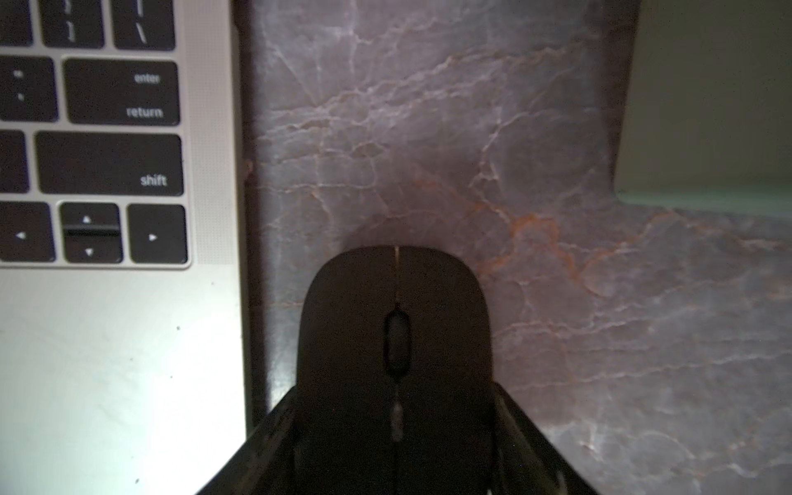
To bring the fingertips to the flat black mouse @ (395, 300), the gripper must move 0.0 centimetres to the right, 4.0 centimetres up and 0.0 centimetres back.
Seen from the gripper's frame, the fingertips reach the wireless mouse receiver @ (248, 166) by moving 4.7 centimetres to the left, 6.8 centimetres up and 2.7 centimetres forward.
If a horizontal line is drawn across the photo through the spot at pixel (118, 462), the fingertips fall above it.
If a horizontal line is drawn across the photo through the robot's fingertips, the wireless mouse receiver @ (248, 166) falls above it.
